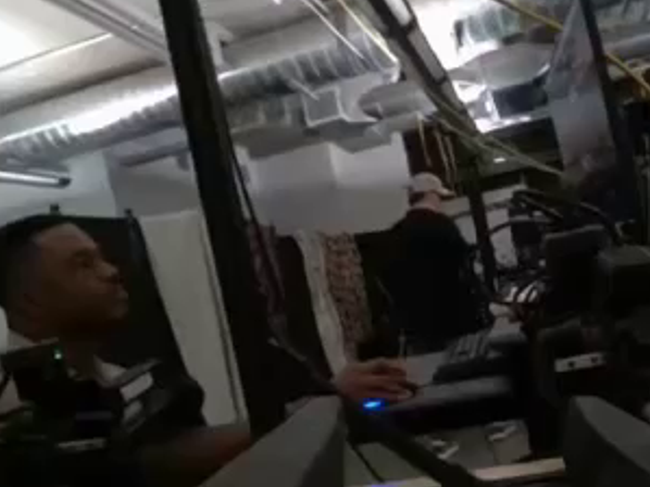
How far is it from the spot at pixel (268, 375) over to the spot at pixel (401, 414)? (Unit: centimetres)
About 40.7 centimetres apart.
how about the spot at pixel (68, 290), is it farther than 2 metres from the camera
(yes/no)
No.
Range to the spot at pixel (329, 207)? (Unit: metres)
The camera is 5.337 metres from the spot at pixel (329, 207).
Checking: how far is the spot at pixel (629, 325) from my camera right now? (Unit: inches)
Estimated at 21.9 inches.
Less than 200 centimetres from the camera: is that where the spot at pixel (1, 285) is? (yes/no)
Yes.
